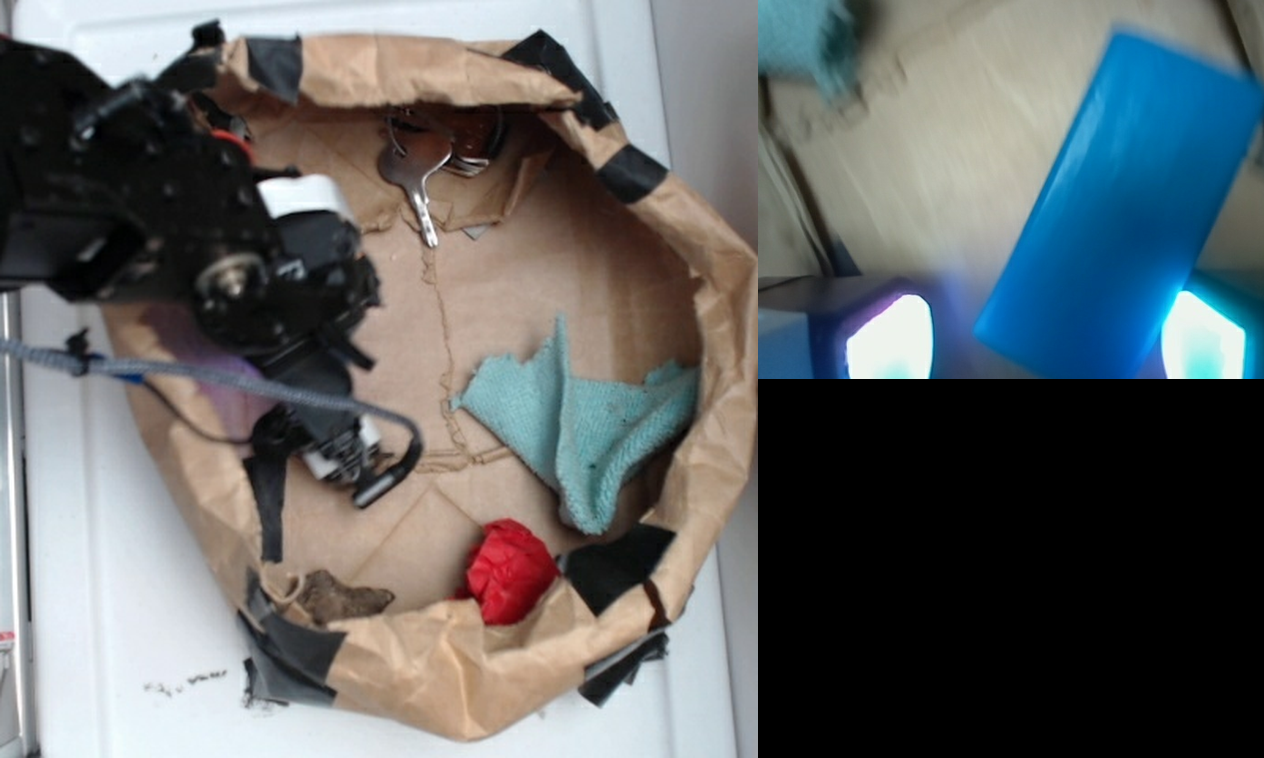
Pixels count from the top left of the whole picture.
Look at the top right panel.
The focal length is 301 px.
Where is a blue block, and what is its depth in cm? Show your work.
Pixel: (1120, 213)
Edges: (1045, 377), (1196, 60)
Span in pixels = √((1196 − 1045)² + (377 − 60)²) = 351 px
Actual span ≈ 6.2 cm
Depth = focal length × actual span ÷ span in pixels = 301 × 6.2 ÷ 351 = 5.3 cm
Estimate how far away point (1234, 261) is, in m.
0.058
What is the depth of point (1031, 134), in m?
0.065
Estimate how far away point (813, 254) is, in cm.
7.1
